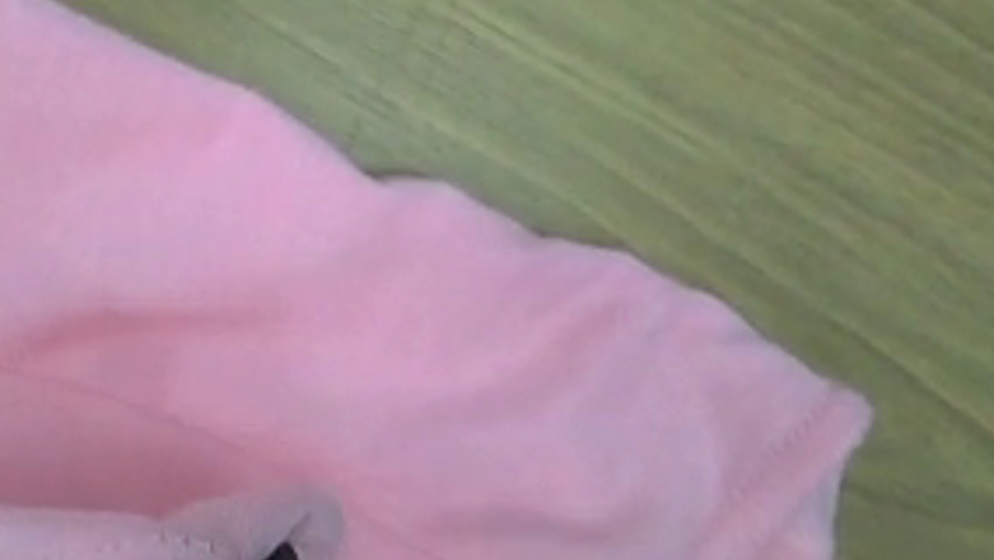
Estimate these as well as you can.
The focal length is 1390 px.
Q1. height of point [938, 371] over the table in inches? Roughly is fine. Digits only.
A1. 0

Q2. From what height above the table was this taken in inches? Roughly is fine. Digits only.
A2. 9

